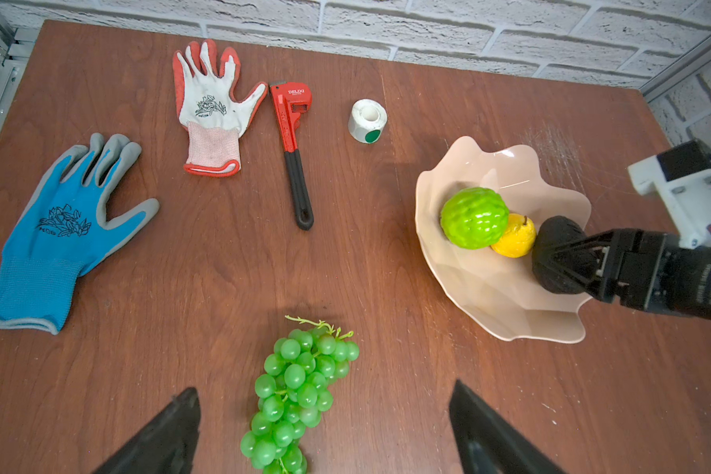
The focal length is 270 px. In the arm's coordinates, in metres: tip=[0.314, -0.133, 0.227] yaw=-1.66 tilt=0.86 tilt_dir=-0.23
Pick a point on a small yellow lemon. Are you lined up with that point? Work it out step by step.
Small yellow lemon: at (513, 245)
Spot straight below the gripper: (297, 377)
Offset right in the image ≈ 0.274 m
Offset up in the image ≈ 0.138 m
Image right, in the arm's axes = (cos(yaw), sin(yaw)) = (cos(-1.66), sin(-1.66)) = (-0.089, -0.996)
Image up, in the arm's axes = (-sin(yaw), cos(yaw)) = (0.996, -0.089)
Move = offset right · image right + offset up · image up = 0.274 · (-0.089, -0.996) + 0.138 · (0.996, -0.089) = (0.113, -0.285) m
Target = tip + move = (0.314, -0.133) + (0.113, -0.285) = (0.427, -0.418) m
Length of the move = √(0.113² + (-0.285)²) = 0.307 m
Lined up (within 0.02 m)? 0.307 ≥ 0.02, so no
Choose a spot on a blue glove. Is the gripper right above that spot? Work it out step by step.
Blue glove: at (63, 237)
Spot straight below the gripper: (297, 377)
Offset right in the image ≈ -0.254 m
Offset up in the image ≈ 0.130 m
Image right, in the arm's axes = (cos(yaw), sin(yaw)) = (cos(-1.66), sin(-1.66)) = (-0.089, -0.996)
Image up, in the arm's axes = (-sin(yaw), cos(yaw)) = (0.996, -0.089)
Move = offset right · image right + offset up · image up = -0.254 · (-0.089, -0.996) + 0.130 · (0.996, -0.089) = (0.152, 0.241) m
Target = tip + move = (0.314, -0.133) + (0.152, 0.241) = (0.466, 0.108) m
Length of the move = √(0.152² + 0.241²) = 0.285 m
Lined up (within 0.02 m)? 0.285 ≥ 0.02, so no
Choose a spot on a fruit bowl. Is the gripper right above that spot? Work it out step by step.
Fruit bowl: at (489, 283)
Spot straight below the gripper: (297, 377)
Offset right in the image ≈ 0.256 m
Offset up in the image ≈ 0.099 m
Image right, in the arm's axes = (cos(yaw), sin(yaw)) = (cos(-1.66), sin(-1.66)) = (-0.089, -0.996)
Image up, in the arm's axes = (-sin(yaw), cos(yaw)) = (0.996, -0.089)
Move = offset right · image right + offset up · image up = 0.256 · (-0.089, -0.996) + 0.099 · (0.996, -0.089) = (0.076, -0.264) m
Target = tip + move = (0.314, -0.133) + (0.076, -0.264) = (0.390, -0.397) m
Length of the move = √(0.076² + (-0.264)²) = 0.275 m
Lined up (within 0.02 m)? 0.275 ≥ 0.02, so no
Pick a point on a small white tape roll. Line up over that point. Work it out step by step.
Small white tape roll: at (368, 117)
Spot straight below the gripper: (297, 377)
Offset right in the image ≈ 0.098 m
Offset up in the image ≈ 0.328 m
Image right, in the arm's axes = (cos(yaw), sin(yaw)) = (cos(-1.66), sin(-1.66)) = (-0.089, -0.996)
Image up, in the arm's axes = (-sin(yaw), cos(yaw)) = (0.996, -0.089)
Move = offset right · image right + offset up · image up = 0.098 · (-0.089, -0.996) + 0.328 · (0.996, -0.089) = (0.318, -0.127) m
Target = tip + move = (0.314, -0.133) + (0.318, -0.127) = (0.632, -0.260) m
Length of the move = √(0.318² + (-0.127)²) = 0.342 m
Already lined up (within 0.02 m)? 0.342 ≥ 0.02, so no
